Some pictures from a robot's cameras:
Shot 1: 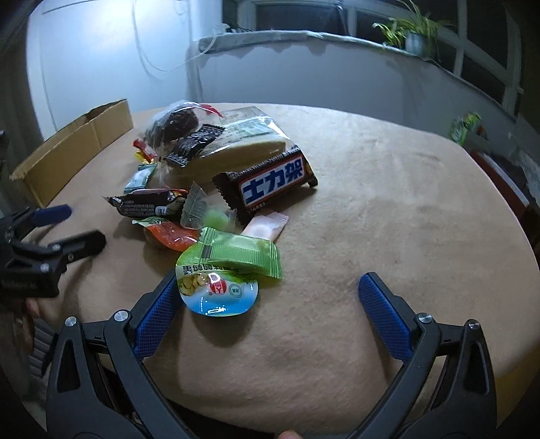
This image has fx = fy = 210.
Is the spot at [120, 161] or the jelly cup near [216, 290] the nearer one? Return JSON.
{"value": "jelly cup near [216, 290]"}

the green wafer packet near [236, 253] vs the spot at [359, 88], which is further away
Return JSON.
{"value": "spot at [359, 88]"}

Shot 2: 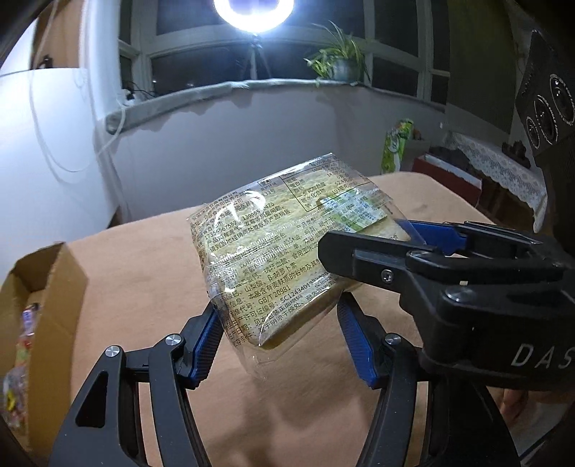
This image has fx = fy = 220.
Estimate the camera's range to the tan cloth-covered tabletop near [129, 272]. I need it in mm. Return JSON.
{"value_mm": 221}

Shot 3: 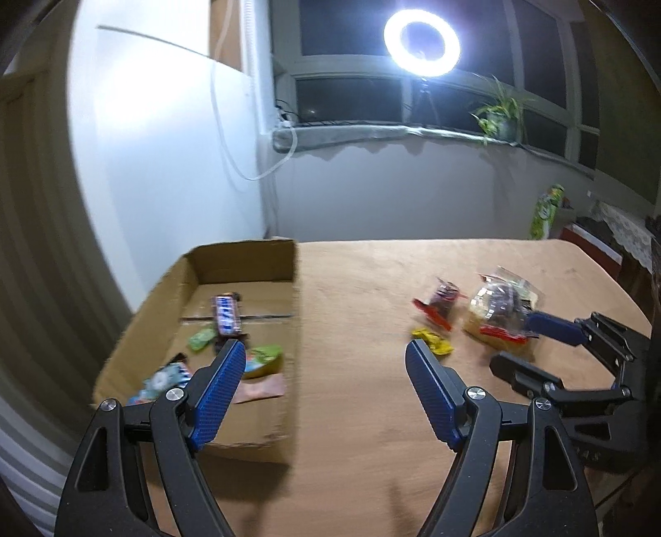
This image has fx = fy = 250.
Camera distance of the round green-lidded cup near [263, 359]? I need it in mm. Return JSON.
{"value_mm": 214}

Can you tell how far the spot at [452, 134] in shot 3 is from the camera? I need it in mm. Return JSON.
{"value_mm": 673}

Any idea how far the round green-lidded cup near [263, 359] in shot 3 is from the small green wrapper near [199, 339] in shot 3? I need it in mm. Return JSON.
{"value_mm": 93}

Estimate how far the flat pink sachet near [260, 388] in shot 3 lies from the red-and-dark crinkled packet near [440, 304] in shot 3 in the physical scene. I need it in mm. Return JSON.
{"value_mm": 203}

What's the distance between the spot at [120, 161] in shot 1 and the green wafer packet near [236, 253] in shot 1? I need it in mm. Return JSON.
{"value_mm": 232}

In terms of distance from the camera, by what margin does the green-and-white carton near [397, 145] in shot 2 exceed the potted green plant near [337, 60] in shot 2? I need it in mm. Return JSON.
{"value_mm": 227}

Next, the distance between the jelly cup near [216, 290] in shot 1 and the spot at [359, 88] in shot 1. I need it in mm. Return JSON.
{"value_mm": 797}

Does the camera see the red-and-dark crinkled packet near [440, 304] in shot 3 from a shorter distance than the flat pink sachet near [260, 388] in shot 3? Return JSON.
{"value": false}

